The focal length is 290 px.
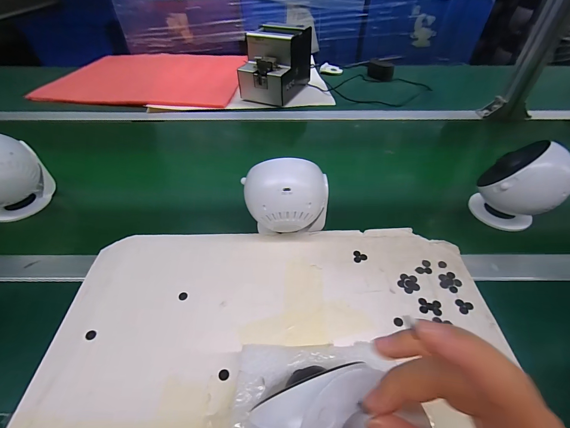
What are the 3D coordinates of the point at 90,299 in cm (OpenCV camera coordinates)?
(-23.7, 10.4, 35.2)

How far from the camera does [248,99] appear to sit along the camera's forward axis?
74.9 cm

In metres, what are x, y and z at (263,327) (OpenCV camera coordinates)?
(-0.025, 0.131, 0.334)

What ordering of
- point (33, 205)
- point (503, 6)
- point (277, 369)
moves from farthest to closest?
point (503, 6) > point (33, 205) > point (277, 369)

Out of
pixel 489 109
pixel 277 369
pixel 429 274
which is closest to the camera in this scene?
pixel 277 369

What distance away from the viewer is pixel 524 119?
0.708 meters

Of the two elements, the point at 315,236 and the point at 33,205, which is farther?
the point at 33,205

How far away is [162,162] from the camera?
4.048 ft

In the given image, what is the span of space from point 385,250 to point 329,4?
0.903m

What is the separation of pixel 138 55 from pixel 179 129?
29.4 cm

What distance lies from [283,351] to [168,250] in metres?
0.209

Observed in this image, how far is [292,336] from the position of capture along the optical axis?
32.7 centimetres

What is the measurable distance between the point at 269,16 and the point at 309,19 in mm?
131

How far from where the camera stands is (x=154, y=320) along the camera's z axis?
338mm

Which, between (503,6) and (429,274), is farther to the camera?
(503,6)

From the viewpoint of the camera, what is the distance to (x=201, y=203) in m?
1.367

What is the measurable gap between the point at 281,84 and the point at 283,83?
0.010 m

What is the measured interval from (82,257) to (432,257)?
0.527 m

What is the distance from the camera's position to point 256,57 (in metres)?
0.706

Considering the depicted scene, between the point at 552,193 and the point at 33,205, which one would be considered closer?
the point at 552,193

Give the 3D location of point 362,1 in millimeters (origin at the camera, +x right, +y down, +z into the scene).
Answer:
(248, -683, 930)

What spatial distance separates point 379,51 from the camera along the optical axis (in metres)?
1.070

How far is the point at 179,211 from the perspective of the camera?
4.438 ft
